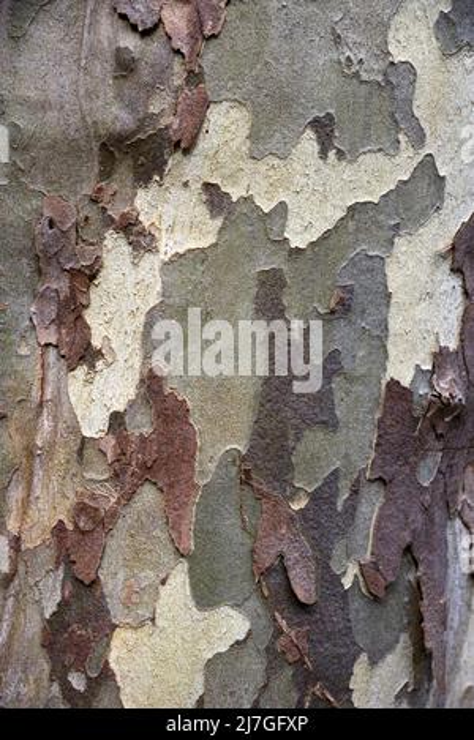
Checking: how far is the curled bark flake at pixel 161,459 from my camera right now? No need to be exact.
approx. 0.78 m
Actual length of the curled bark flake at pixel 161,459, please. No need to be exact.
approx. 0.09 m
